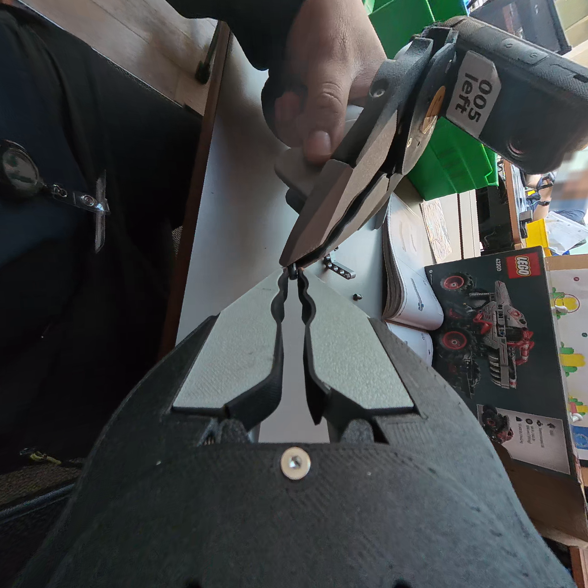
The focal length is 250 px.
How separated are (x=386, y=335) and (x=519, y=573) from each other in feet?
0.189

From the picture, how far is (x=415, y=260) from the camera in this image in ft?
1.250

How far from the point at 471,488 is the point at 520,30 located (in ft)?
6.266

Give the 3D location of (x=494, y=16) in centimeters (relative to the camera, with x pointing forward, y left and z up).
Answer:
(118.2, -95.9, 132.8)

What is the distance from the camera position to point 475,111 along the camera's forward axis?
15.7cm

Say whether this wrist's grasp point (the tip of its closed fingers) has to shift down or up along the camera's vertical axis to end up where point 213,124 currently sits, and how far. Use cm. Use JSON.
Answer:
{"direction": "up", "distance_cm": 11.2}

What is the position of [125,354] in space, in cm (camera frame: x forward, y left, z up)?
(26.0, 17.8, -6.3)

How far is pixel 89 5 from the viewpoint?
806 mm

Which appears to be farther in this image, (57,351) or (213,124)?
(57,351)

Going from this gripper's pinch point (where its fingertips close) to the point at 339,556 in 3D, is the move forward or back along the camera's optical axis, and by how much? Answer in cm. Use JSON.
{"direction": "back", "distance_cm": 11.4}

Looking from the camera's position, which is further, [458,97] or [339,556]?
[458,97]

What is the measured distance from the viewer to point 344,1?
5.67 inches

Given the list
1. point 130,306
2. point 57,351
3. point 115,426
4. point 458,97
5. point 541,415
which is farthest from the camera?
point 541,415

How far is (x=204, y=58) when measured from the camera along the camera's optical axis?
1.054 metres

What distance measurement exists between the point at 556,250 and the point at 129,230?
7.535 ft

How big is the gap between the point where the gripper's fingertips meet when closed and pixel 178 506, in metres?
0.122

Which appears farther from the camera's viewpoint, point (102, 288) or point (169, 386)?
point (102, 288)

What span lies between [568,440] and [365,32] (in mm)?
420

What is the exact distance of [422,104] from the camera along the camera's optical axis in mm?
144

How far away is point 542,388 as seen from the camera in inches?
11.20

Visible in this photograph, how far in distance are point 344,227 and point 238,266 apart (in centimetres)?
8.1

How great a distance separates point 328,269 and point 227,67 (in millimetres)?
187

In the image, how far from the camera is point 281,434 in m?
0.190

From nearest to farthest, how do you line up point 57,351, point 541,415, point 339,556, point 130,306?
point 339,556 → point 57,351 → point 130,306 → point 541,415

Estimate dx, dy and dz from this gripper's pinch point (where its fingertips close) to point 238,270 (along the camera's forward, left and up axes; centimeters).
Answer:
(3.0, 4.1, 0.4)

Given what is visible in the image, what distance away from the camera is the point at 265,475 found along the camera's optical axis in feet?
0.157

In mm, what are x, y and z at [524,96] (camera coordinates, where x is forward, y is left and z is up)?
(131, -123, 105)
